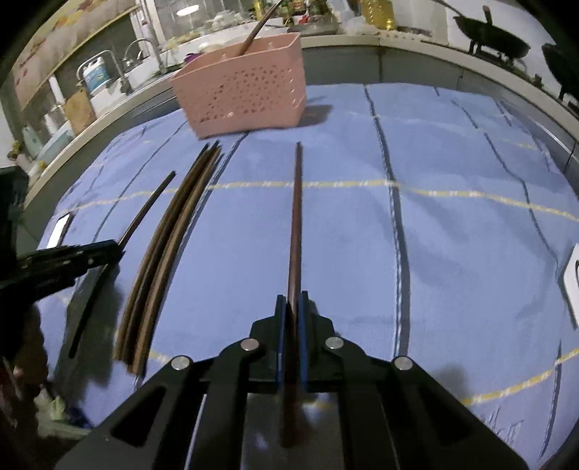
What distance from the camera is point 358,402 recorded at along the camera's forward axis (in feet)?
0.167

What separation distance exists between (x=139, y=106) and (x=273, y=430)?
84.6 cm

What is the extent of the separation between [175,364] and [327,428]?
0.082 meters

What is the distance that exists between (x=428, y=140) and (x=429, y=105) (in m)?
0.141

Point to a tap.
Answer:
(141,47)

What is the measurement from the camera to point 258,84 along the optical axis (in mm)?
196

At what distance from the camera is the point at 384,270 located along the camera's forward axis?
0.127 meters

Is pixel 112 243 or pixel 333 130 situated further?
pixel 333 130

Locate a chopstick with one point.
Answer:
(255, 32)

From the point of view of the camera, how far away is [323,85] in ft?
1.162

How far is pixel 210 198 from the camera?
19.3 cm

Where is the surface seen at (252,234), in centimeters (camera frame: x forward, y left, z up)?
(16.1, 2.9, 0.9)

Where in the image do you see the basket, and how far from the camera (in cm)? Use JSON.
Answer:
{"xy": [246, 94], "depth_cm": 20.9}

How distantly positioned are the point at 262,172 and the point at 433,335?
189 millimetres

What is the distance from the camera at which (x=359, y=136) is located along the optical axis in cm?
20.9

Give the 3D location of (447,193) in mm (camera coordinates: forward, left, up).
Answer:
(149, -130, 45)

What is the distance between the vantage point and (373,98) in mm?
286

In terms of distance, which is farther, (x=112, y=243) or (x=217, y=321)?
(x=112, y=243)

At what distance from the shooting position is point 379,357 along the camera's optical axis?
0.100 meters
